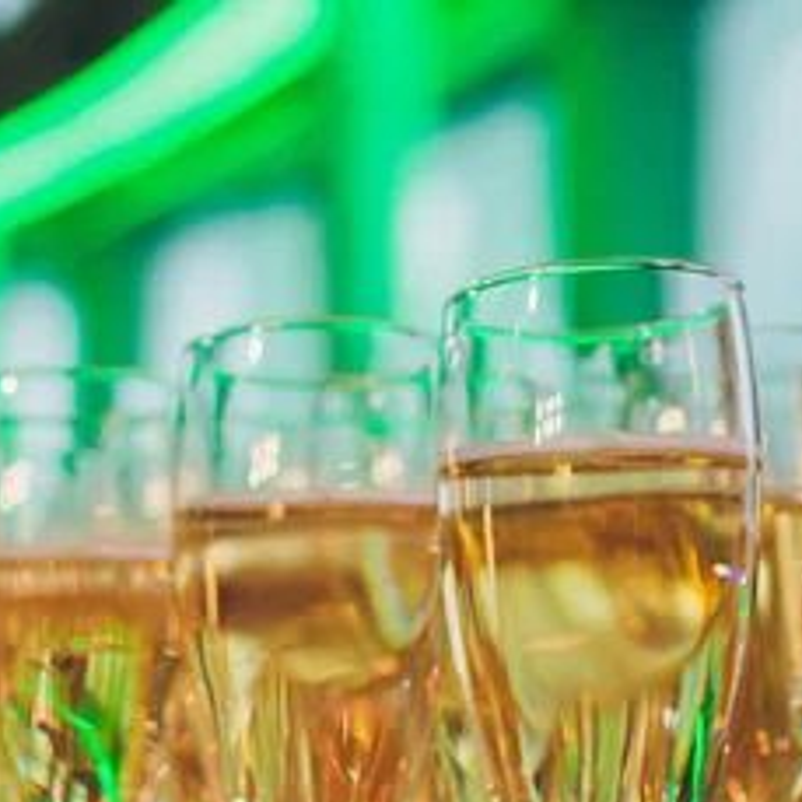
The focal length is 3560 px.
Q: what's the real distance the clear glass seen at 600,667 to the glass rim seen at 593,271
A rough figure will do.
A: 7 centimeters
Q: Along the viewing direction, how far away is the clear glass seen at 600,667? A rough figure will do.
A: 61 centimeters
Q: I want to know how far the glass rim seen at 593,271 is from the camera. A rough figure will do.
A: 61 centimeters
